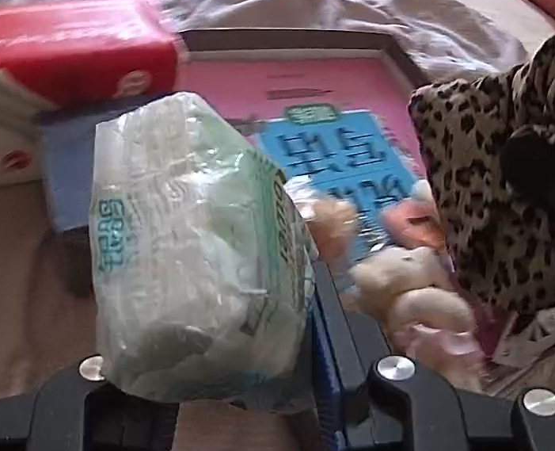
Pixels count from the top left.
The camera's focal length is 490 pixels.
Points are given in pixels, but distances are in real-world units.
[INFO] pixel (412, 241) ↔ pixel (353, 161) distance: 7.8cm
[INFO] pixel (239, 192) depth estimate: 8.0cm
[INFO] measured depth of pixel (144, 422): 7.5cm
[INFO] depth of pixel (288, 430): 23.2cm
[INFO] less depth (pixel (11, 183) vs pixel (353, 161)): pixel (11, 183)
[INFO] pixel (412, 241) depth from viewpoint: 30.1cm
